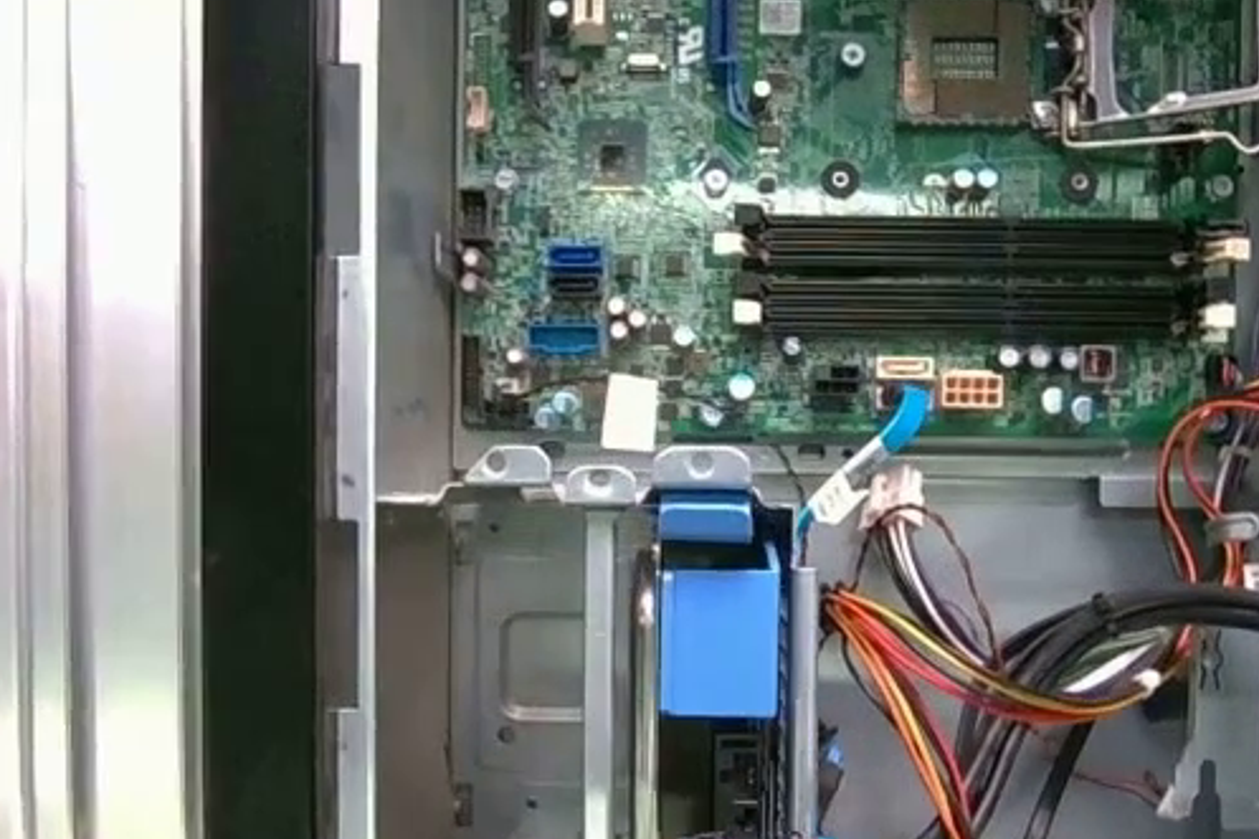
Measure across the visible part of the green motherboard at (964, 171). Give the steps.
True size ≈ 24.2 cm
Endpoints: (462, 171), (1240, 171)
Size in the image = 1240 - 462 = 778 px
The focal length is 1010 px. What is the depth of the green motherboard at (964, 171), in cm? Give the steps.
Depth = focal length * true size / size in the image = 1010 * 24.2 / 778 = 31.4 cm
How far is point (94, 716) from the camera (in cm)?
34.0
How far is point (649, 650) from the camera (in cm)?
18.3
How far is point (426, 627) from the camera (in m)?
0.30
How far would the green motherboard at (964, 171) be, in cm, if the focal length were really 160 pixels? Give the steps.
Depth = focal length * true size / size in the image = 160 * 24.2 / 778 = 5.0 cm
